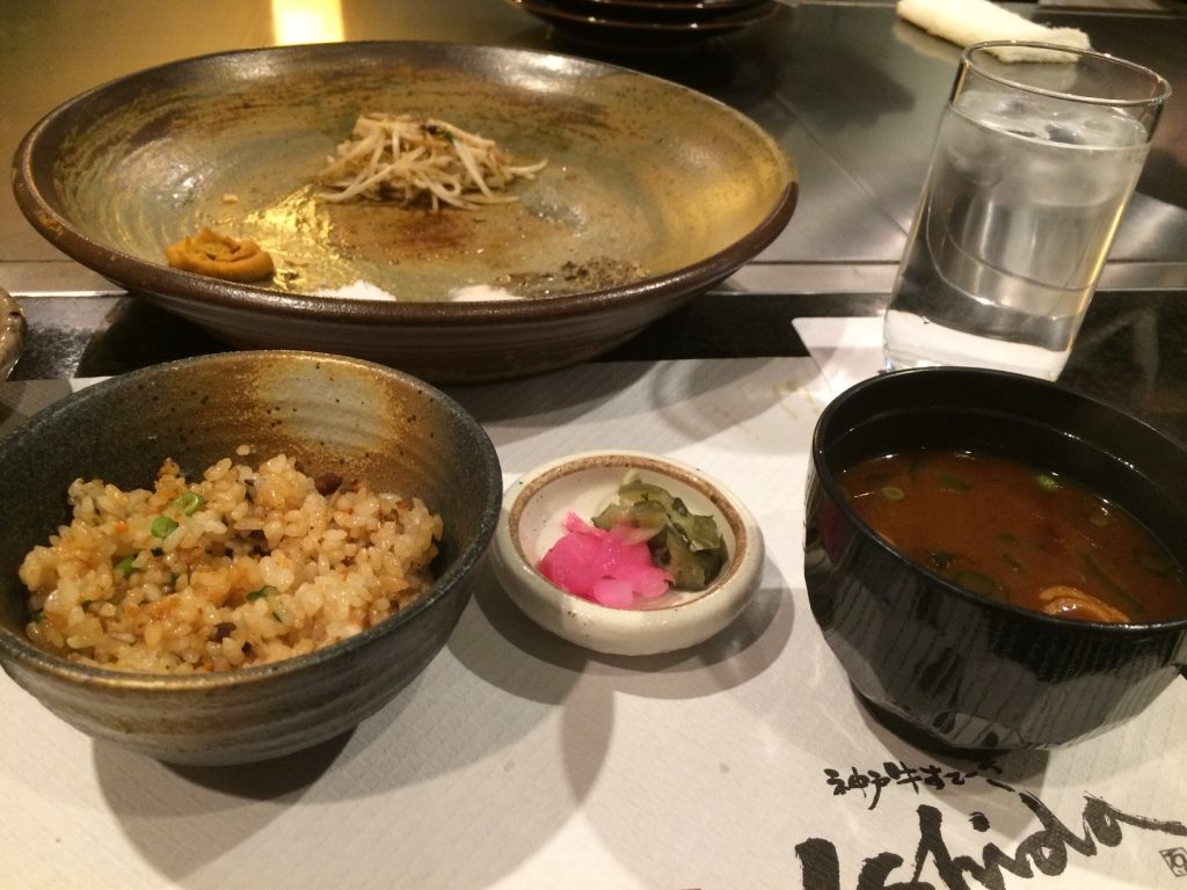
What's the real length of the glass of water, longest dimension? (in centimetres) Round it. Number only.

11

distance camera the brown glazed plate at (541,250)
(in centimetres) Round it. Number only.

50

hmm, the fried rice or the green pickled vegetable at (670,533), which one is actually larger

fried rice

Which sits closer to the camera, the fried rice or the glass of water, in this frame?

fried rice

Tell me the actual length of the brown glazed plate at (541,250). (in centimetres) Round it. Number only.

29

Let me know the depth of the green pickled vegetable at (670,533). (in centimetres) Round it. Number only.

37

i need the depth for the small white dish at (587,501)
(in centimetres) Round it. Number only.

39

For a 5 centimeters opening, is the small white dish at (587,501) narrow enough?

No.

